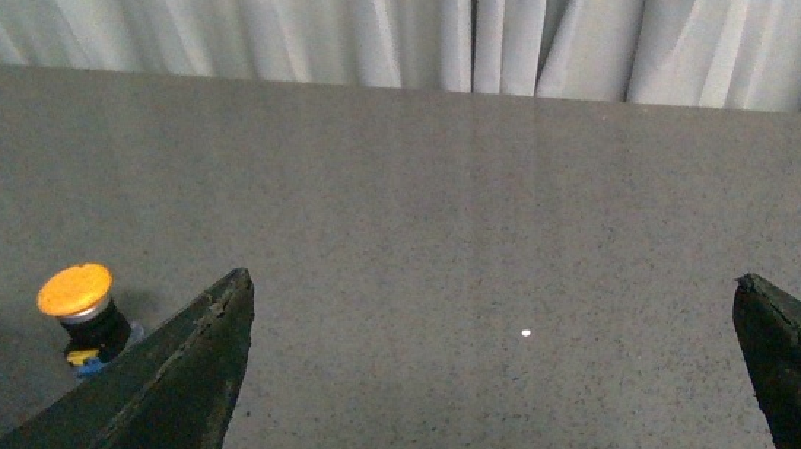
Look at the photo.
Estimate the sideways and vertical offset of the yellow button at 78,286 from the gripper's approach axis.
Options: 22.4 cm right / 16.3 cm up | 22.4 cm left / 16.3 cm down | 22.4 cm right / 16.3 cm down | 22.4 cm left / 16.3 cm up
22.4 cm left / 16.3 cm down
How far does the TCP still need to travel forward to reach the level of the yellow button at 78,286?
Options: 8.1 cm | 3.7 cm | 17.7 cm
17.7 cm
